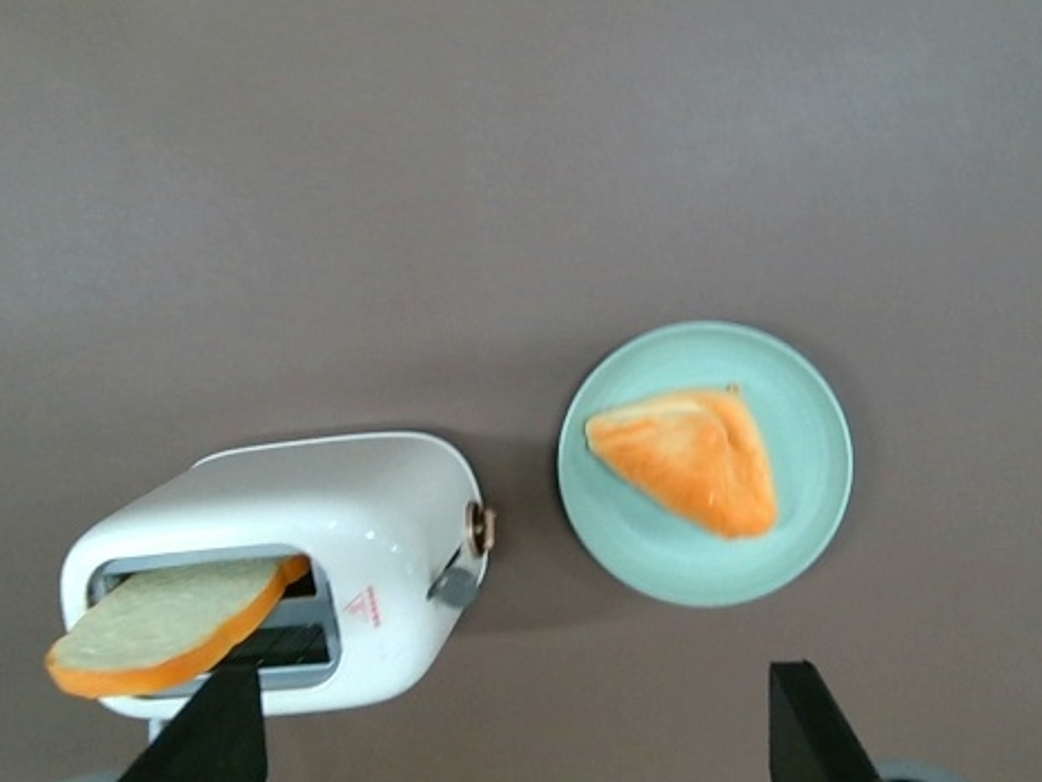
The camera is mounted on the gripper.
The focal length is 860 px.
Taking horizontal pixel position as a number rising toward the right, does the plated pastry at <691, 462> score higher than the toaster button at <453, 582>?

Yes

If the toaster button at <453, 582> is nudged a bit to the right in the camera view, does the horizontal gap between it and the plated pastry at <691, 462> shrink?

Yes

